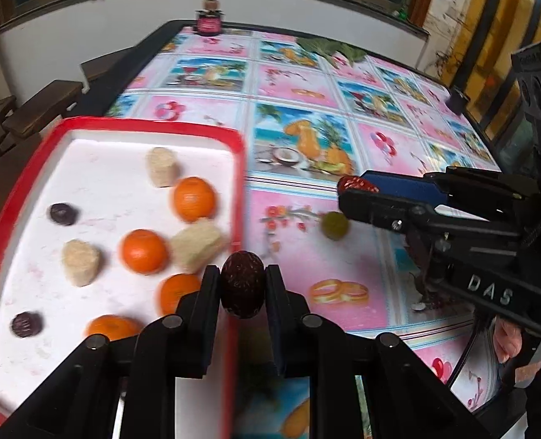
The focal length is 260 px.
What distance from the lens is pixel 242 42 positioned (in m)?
0.465

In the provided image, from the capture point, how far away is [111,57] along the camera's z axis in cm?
93.2

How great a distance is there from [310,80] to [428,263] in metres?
0.404

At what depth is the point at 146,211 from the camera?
0.195 m

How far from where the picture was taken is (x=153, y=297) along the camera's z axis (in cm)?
16.0

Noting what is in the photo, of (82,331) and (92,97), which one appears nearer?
(82,331)

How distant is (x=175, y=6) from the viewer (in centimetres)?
88.9

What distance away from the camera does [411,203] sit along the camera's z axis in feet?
0.379

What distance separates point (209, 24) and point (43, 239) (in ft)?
1.790

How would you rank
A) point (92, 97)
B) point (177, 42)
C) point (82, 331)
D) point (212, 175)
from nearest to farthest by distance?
point (82, 331) < point (212, 175) < point (92, 97) < point (177, 42)

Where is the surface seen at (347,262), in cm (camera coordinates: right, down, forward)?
(6.8, 3.8, 21.6)

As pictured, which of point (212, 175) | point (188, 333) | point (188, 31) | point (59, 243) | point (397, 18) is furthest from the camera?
point (397, 18)

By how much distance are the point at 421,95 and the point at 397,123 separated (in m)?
0.247

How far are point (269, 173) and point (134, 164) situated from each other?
136 mm

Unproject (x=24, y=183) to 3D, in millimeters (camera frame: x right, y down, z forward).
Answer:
(-223, -30, 151)

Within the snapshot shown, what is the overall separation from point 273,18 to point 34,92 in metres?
1.681

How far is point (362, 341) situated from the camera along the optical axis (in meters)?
0.076

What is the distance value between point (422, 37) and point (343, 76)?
1243 mm

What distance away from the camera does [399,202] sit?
0.390ft

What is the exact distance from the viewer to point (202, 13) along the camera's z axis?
1.390 feet

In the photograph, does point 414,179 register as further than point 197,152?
No

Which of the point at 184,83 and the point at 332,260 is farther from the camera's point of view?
the point at 184,83

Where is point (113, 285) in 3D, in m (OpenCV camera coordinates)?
(-0.112, 0.050, 0.156)
